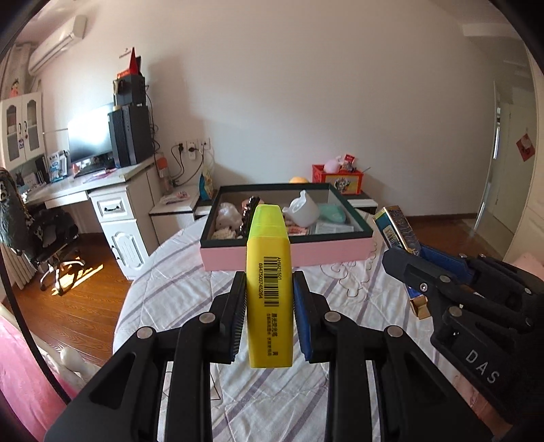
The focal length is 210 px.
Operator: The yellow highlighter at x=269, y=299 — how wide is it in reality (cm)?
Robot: About 2.5 cm.
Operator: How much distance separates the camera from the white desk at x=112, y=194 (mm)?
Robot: About 900 mm.
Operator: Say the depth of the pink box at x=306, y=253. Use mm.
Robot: About 325 mm.
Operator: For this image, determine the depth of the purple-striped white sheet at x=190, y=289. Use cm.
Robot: About 28.8 cm.
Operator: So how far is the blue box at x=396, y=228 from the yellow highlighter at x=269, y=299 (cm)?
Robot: About 9.2 cm.
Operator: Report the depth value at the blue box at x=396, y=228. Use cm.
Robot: About 11.7 cm.
